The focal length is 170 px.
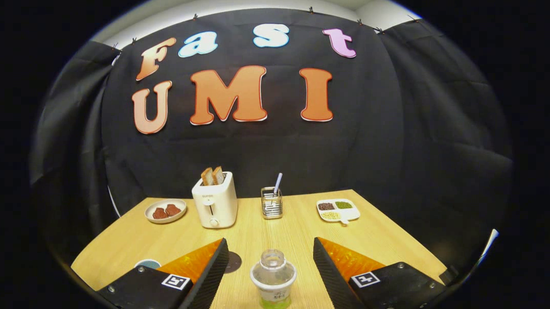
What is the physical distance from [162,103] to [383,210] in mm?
1402

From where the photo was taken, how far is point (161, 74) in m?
0.666

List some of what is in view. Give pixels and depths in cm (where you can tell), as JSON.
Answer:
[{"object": "small clear bottle", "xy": [273, 281]}, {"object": "white toaster", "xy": [215, 200], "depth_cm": 46.3}, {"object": "dark round coaster", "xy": [234, 262], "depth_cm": 31.7}, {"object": "wooden table", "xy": [389, 237], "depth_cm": 34.3}, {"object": "metal holder", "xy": [271, 203], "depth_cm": 58.5}, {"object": "divided white dish", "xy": [338, 210], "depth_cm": 54.4}]

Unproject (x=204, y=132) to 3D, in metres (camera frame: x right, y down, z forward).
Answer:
(-0.318, -0.124, 0.713)

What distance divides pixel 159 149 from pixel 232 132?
0.421 m

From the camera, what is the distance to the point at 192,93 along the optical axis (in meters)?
0.688

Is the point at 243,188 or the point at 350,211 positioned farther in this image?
the point at 243,188

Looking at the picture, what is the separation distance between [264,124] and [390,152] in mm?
672

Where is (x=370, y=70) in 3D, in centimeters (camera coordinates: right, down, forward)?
(53.3, -56.4, 71.2)

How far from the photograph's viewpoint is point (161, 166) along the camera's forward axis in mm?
743

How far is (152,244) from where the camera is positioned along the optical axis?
1.132 ft

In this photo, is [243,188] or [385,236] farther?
[243,188]

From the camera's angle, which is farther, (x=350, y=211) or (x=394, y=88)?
(x=394, y=88)

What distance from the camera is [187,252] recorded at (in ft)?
1.100

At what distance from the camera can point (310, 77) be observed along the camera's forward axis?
0.704m

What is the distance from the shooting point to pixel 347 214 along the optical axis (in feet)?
1.678

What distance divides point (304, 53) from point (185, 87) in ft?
2.018

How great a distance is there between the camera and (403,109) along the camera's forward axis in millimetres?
719
